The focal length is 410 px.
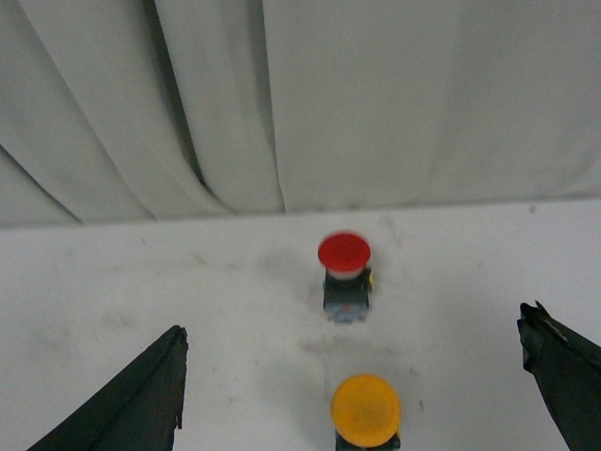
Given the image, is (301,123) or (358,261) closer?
(358,261)

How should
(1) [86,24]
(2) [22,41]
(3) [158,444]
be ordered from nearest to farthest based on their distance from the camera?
(3) [158,444] → (1) [86,24] → (2) [22,41]

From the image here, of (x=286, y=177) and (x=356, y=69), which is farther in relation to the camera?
(x=286, y=177)

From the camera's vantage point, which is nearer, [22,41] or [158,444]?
[158,444]

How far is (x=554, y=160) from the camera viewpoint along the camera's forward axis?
357 mm

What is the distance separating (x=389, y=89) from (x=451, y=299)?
17.9cm

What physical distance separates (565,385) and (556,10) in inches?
10.43

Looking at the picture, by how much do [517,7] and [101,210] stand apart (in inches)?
15.81

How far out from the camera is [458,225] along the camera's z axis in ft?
1.316

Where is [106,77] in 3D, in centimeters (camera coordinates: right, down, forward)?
(-13.4, -10.2, 28.7)

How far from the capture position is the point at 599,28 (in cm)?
26.6

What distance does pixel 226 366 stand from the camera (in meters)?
0.323

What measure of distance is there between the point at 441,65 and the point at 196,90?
0.175 m

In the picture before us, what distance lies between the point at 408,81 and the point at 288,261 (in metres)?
0.188

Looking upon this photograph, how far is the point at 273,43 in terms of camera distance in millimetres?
271

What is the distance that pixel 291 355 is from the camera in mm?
324

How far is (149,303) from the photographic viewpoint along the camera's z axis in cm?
37.2

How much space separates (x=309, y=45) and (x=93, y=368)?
0.299 m

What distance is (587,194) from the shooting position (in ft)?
1.296

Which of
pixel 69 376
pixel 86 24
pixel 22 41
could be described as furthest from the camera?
pixel 69 376

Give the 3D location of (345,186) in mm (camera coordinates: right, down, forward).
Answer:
(43, -37, 391)

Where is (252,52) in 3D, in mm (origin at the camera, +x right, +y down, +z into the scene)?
(-33, -117, 282)

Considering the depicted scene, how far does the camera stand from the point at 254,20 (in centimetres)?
26.6
